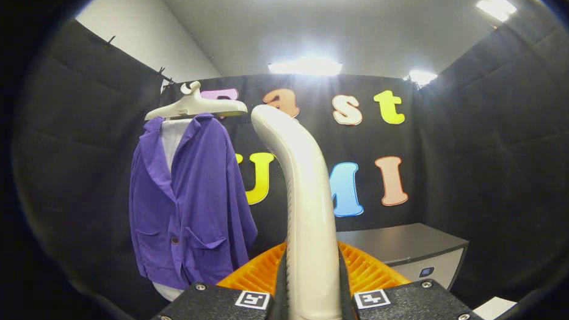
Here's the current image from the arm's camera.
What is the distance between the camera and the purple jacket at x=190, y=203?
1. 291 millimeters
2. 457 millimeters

2

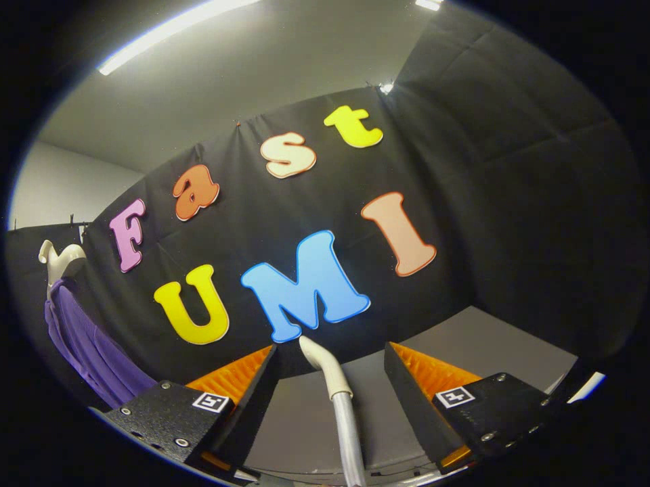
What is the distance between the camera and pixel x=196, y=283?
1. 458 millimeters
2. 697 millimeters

2

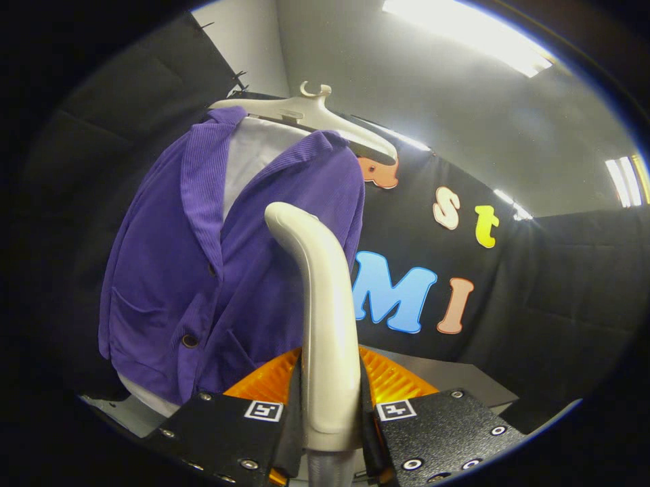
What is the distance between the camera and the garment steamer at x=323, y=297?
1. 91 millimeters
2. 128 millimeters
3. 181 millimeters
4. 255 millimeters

2

